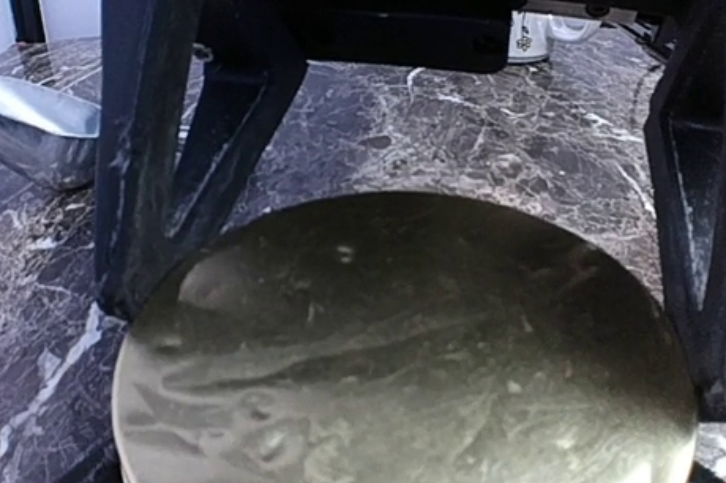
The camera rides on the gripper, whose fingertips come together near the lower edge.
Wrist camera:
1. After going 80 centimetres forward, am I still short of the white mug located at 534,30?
No.
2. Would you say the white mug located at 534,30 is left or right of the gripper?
Right.
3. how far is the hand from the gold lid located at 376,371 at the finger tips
3.9 centimetres.
